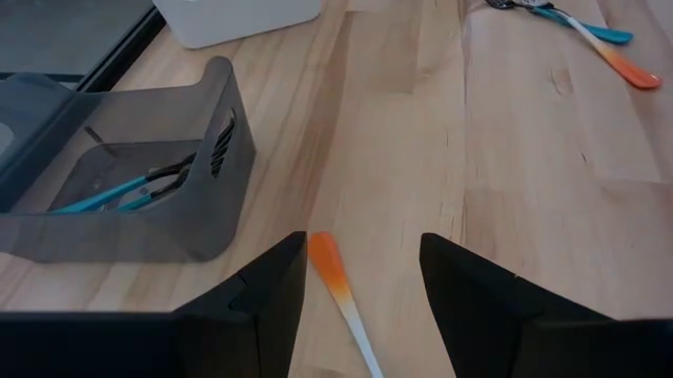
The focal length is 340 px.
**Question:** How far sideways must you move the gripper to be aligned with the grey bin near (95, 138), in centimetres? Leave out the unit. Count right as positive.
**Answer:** -24.5

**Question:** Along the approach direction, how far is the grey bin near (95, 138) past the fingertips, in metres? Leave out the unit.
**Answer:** 0.225

